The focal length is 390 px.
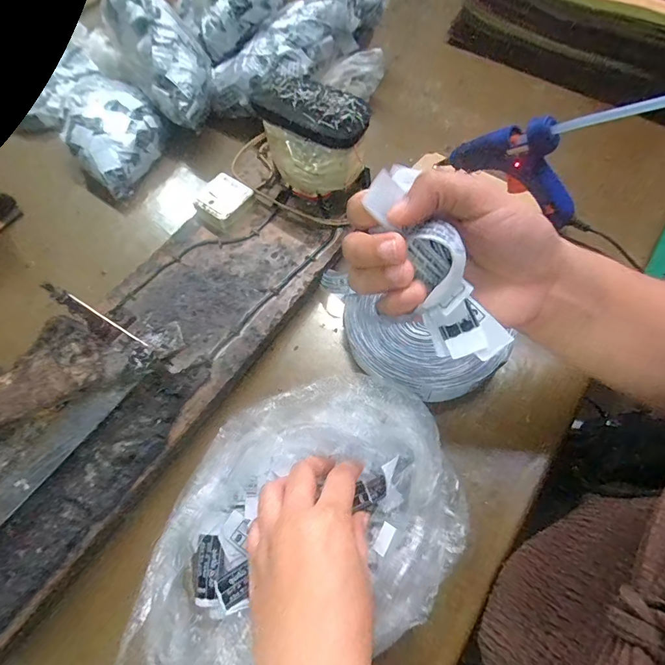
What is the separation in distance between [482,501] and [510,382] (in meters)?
0.101

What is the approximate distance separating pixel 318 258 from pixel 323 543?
243 mm

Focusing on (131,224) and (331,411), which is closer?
(331,411)

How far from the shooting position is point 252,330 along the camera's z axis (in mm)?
341

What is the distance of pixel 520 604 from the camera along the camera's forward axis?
0.829 feet

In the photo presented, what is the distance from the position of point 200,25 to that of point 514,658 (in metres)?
0.674

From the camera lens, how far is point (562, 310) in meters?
0.211

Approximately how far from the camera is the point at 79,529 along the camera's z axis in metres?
0.274

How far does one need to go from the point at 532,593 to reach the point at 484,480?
0.256 ft

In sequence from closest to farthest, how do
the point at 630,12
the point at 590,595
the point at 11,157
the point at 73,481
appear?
the point at 590,595 → the point at 73,481 → the point at 630,12 → the point at 11,157

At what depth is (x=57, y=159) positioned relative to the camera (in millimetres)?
489

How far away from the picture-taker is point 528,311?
20.9 cm

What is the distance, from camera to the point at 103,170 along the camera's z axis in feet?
1.410

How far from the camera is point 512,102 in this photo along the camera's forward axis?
1.779ft

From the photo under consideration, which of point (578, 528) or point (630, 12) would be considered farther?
point (630, 12)

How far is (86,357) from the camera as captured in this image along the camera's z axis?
283 mm

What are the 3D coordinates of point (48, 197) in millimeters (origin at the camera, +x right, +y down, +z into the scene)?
(-341, -162, 469)

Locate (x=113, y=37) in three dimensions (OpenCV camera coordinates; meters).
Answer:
(-0.256, -0.344, 0.456)

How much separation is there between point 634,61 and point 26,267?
724 millimetres

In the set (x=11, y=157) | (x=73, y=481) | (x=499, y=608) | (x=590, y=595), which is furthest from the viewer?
(x=11, y=157)

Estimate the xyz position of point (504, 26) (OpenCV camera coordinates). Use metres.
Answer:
(0.222, -0.394, 0.504)

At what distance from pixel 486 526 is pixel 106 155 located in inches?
20.40

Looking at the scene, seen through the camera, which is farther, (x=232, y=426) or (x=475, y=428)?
(x=475, y=428)
